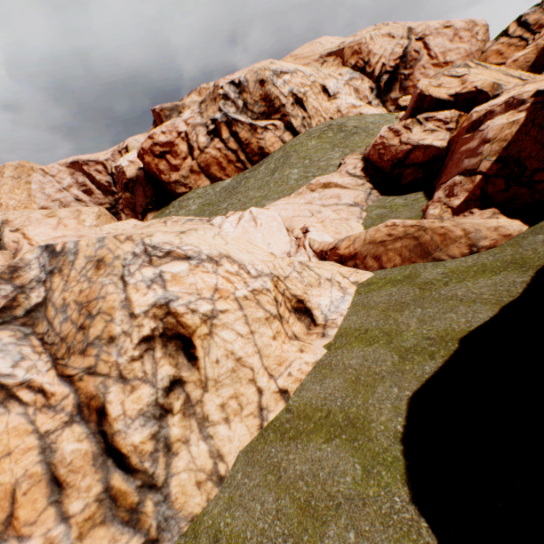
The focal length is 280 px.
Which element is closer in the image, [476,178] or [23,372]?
[23,372]

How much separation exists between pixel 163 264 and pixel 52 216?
39.1 m

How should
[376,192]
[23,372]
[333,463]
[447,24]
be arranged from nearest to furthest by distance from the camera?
1. [333,463]
2. [23,372]
3. [376,192]
4. [447,24]

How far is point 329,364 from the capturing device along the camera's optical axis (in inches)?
339

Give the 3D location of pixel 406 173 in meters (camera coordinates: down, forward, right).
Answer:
(-6.79, 19.57, 9.29)

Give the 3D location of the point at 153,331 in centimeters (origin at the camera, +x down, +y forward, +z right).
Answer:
(150, 723, -301)

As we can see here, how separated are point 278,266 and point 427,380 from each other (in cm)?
575

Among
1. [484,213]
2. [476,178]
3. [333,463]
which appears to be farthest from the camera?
[476,178]

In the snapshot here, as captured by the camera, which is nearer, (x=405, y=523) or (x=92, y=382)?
(x=405, y=523)

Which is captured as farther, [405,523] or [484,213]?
[484,213]

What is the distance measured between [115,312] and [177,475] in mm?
4151

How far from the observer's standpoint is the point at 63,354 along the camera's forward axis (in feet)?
23.6

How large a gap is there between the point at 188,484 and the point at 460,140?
784 inches

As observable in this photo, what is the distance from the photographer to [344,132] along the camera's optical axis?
3788 centimetres

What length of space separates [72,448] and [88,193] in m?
72.8

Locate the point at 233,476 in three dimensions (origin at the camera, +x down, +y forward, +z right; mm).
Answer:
(4971, 7000, -943)

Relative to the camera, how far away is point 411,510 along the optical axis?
4.77 m

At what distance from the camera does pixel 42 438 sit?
616 centimetres

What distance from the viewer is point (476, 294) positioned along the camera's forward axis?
26.8 ft

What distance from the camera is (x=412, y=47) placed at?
178 feet

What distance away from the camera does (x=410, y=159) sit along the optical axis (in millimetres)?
19057

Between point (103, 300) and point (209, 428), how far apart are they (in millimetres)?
4228

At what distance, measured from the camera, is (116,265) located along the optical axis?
782 cm
